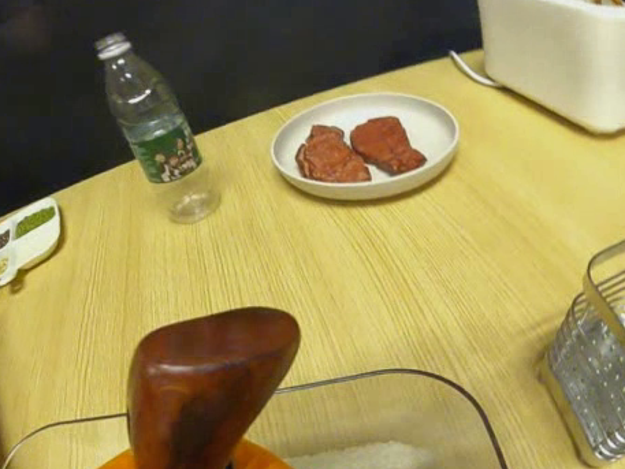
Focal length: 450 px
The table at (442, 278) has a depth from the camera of 33.3 cm.
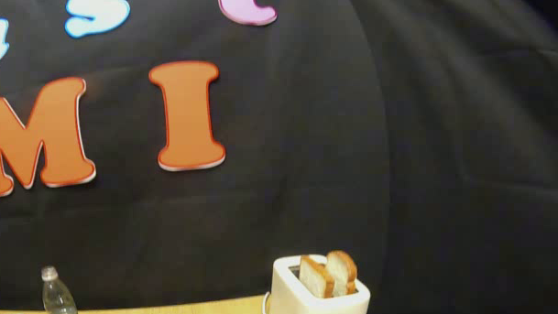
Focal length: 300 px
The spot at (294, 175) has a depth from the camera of 73.7 cm.
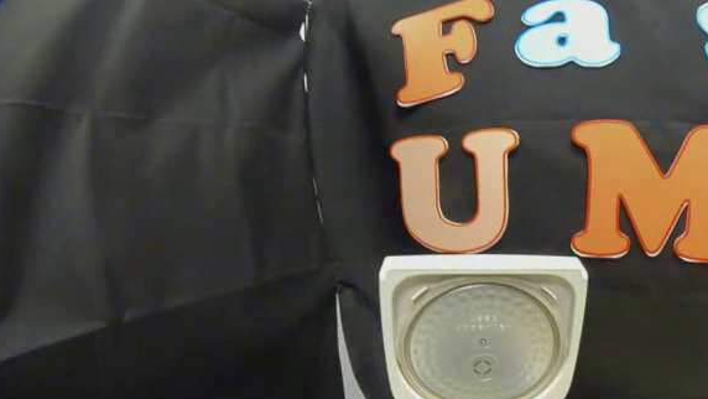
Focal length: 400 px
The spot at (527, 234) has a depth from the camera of 78.6 cm.
